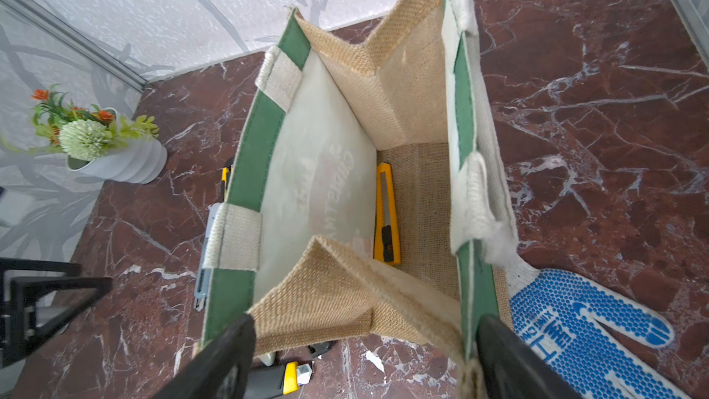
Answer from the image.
Gripper needs to go left or right to reach the pouch at <419, 73>?
[A] right [B] left
A
Would moving the gripper 140 mm in its pointing direction leave it still before the pouch at <419, 73>?
[A] No [B] Yes
B
Homework: in the wrist camera image, how far above or below the gripper axis is the pouch at <419, 73>?
[A] down 58 mm [B] up 58 mm
B
